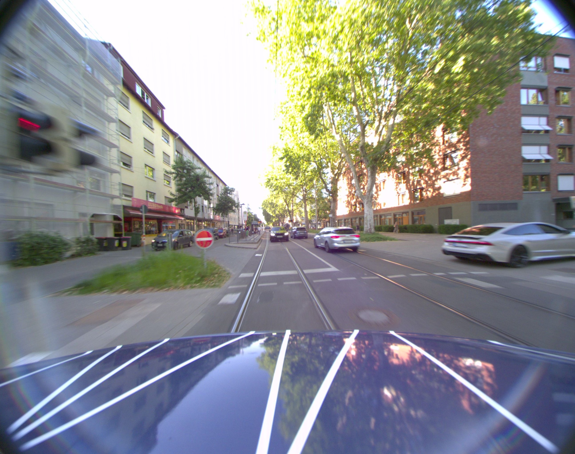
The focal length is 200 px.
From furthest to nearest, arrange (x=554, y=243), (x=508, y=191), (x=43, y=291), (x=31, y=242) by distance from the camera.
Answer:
(x=508, y=191) → (x=31, y=242) → (x=554, y=243) → (x=43, y=291)

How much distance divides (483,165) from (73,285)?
31044mm

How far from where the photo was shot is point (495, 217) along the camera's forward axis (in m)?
20.6

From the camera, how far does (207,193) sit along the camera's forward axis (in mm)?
23843

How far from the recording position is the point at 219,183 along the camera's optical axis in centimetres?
5530

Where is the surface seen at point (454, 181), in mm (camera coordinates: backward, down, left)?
(-21869, -5219, -17958)

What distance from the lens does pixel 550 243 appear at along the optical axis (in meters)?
6.58

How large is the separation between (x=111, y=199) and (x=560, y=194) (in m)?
42.9

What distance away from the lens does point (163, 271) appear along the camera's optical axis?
6684 millimetres

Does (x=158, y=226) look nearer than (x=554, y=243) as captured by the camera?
No

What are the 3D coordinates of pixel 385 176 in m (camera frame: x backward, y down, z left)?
(-34.69, -9.02, -16.62)

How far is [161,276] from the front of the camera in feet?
20.2

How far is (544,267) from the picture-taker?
685 centimetres

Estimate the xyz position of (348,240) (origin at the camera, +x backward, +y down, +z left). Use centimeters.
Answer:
(-1007, 56, -297)

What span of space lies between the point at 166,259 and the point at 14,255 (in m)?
6.94

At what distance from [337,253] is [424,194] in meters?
21.6

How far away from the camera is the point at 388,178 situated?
33748 millimetres

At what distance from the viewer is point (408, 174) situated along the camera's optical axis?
95.4 ft

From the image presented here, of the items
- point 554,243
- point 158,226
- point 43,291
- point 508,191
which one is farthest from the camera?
point 158,226

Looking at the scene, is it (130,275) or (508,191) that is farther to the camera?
(508,191)

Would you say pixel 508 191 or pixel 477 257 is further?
pixel 508 191

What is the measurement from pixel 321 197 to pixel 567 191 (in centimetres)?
5233

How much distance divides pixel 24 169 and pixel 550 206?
35814mm
